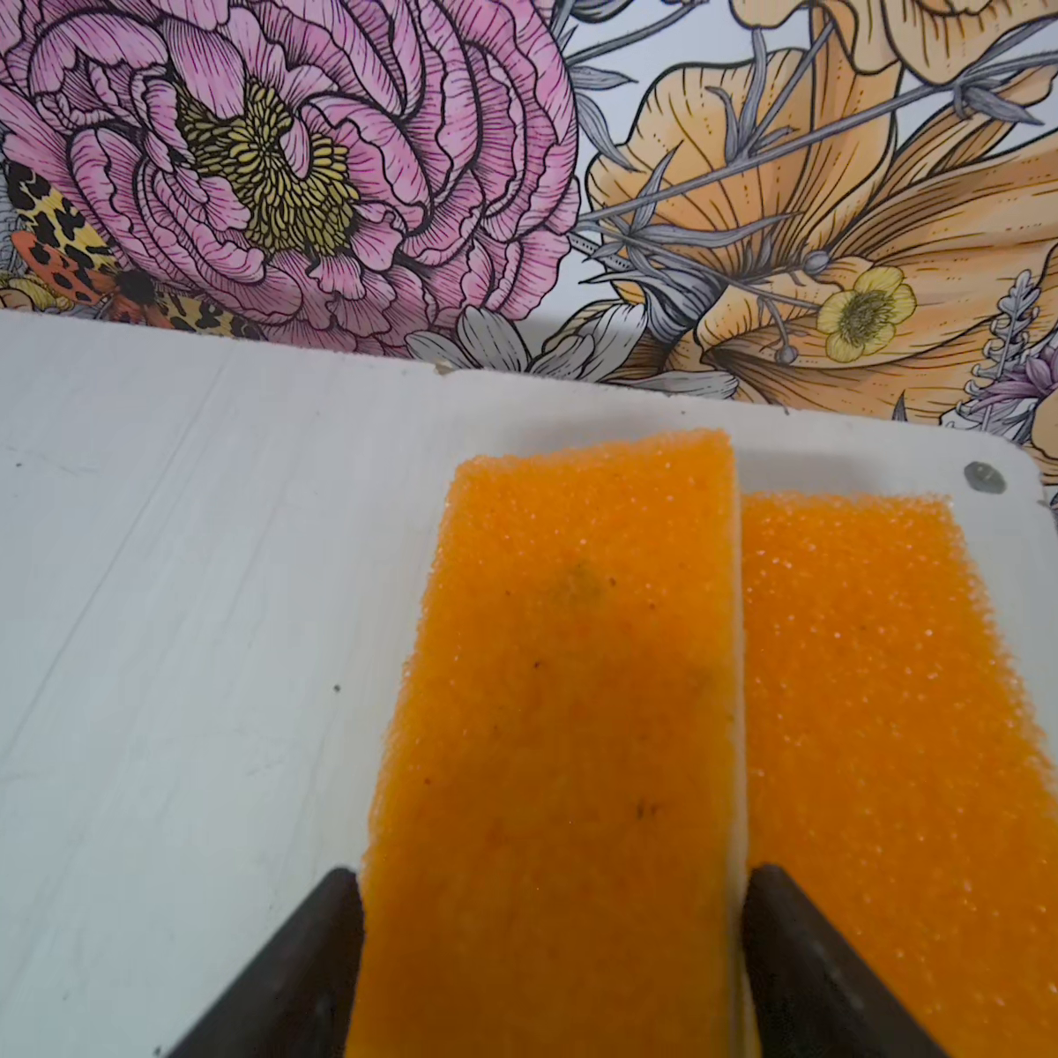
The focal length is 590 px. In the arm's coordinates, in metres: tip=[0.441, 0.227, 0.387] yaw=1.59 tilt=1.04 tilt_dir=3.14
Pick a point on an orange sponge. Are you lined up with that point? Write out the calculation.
Orange sponge: at (557, 686)
Going straight down, the gripper lands at: (541, 913)
Offset right in the picture ≈ 0.003 m
Offset up in the picture ≈ 0.035 m
Picture right, in the arm's axes = (cos(yaw), sin(yaw)) = (cos(1.59), sin(1.59)) = (-0.019, 1.000)
Picture up, in the arm's axes = (-sin(yaw), cos(yaw)) = (-1.000, -0.019)
Move = offset right × picture right + offset up × picture up = 0.003 × (-0.019, 1.000) + 0.035 × (-1.000, -0.019) = (-0.035, 0.002) m
New position = tip + move = (0.441, 0.227) + (-0.035, 0.002) = (0.406, 0.229) m
Length of the move = √((-0.035)² + 0.002²) = 0.035 m
Lined up (within 0.02 m)? 0.035 ≥ 0.02, so no
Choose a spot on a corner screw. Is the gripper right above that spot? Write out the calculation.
Corner screw: at (985, 477)
Going straight down, the gripper lands at: (541, 913)
Offset right in the picture ≈ 0.140 m
Offset up in the picture ≈ 0.110 m
Picture right, in the arm's axes = (cos(yaw), sin(yaw)) = (cos(1.59), sin(1.59)) = (-0.019, 1.000)
Picture up, in the arm's axes = (-sin(yaw), cos(yaw)) = (-1.000, -0.019)
Move = offset right × picture right + offset up × picture up = 0.140 × (-0.019, 1.000) + 0.110 × (-1.000, -0.019) = (-0.113, 0.138) m
New position = tip + move = (0.441, 0.227) + (-0.113, 0.138) = (0.328, 0.365) m
Length of the move = √((-0.113)² + 0.138²) = 0.178 m
Lined up (within 0.02 m)? 0.178 ≥ 0.02, so no
